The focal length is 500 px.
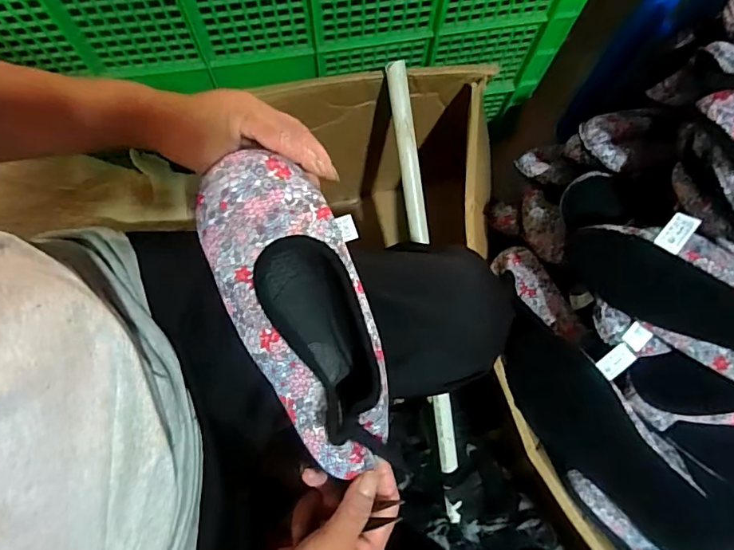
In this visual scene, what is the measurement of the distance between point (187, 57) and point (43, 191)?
24.1 cm

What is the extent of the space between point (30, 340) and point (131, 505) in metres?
0.130

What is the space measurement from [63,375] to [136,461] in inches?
3.23

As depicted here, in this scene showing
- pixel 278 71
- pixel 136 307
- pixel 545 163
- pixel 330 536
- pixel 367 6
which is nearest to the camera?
pixel 330 536

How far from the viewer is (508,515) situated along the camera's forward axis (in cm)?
72.2

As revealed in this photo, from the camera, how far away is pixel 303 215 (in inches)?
14.79

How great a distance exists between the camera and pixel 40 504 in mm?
262

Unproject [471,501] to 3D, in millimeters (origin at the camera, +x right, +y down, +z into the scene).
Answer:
(151, 329, 735)

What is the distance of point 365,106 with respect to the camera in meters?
0.692

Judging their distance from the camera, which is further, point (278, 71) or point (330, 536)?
point (278, 71)

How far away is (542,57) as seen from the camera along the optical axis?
29.93 inches

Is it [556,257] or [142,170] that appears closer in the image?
[142,170]

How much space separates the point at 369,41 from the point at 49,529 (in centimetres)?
61.6

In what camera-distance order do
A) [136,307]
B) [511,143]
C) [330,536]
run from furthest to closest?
[511,143]
[136,307]
[330,536]

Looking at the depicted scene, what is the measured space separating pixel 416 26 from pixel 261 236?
43.3cm

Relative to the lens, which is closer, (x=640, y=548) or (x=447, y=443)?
(x=640, y=548)

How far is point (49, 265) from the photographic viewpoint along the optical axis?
32.7 centimetres

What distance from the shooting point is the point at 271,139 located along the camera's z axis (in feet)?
1.256

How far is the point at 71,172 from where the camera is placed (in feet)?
1.766

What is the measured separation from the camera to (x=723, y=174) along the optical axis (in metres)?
0.482

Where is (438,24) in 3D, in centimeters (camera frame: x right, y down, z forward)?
(9.1, -32.2, 65.0)

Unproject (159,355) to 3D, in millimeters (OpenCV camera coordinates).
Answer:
(-167, 65, 397)

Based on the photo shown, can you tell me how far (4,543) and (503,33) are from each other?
2.430ft
